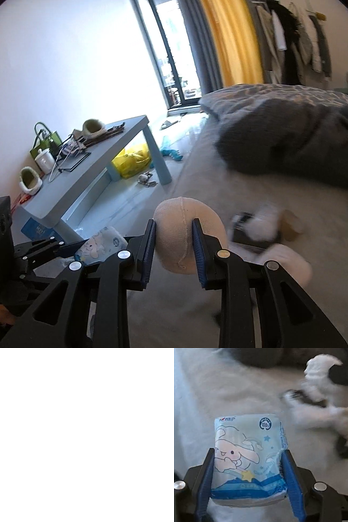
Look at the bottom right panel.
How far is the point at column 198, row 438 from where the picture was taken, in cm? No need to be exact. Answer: Roughly 27 cm.
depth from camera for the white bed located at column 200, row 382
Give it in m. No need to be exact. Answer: Around 0.30 m.
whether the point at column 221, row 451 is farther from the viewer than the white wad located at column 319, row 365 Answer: no
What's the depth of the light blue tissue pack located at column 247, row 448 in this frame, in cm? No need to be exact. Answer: Roughly 12 cm from the viewpoint.
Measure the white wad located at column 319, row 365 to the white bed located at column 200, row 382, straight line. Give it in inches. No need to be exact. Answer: Somewhere around 9 in.
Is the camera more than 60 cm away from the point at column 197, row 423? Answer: no
